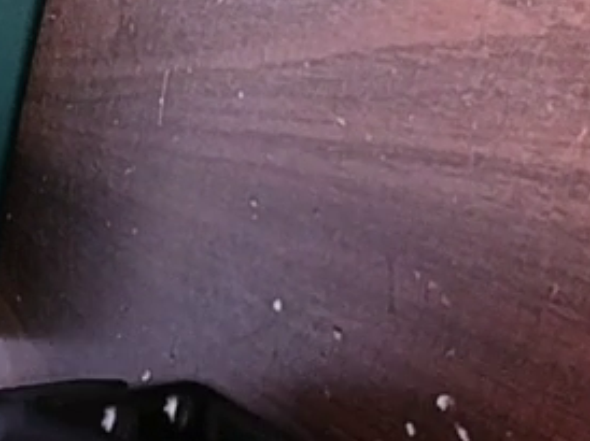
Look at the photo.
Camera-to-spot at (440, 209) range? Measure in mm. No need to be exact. 135
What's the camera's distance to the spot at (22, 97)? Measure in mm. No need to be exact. 352
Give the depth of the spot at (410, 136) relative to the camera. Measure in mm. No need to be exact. 143
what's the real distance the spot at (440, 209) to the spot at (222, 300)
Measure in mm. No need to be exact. 76
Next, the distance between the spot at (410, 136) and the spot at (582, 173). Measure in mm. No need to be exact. 40
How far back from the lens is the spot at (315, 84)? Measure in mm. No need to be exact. 168
